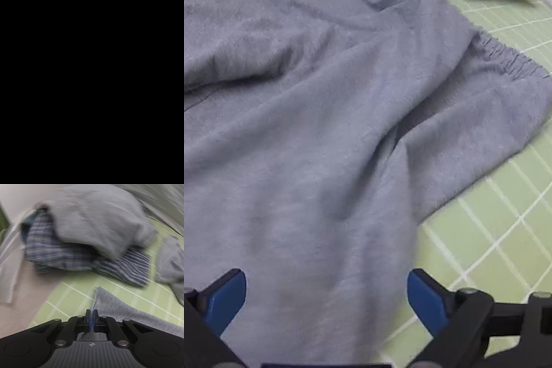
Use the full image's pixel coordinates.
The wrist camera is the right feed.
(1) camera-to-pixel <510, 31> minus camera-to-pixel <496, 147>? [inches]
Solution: 5.3in
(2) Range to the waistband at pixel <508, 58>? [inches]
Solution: 14.1in
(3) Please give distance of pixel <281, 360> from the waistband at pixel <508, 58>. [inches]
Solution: 15.1in
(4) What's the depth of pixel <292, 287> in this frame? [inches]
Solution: 7.5in
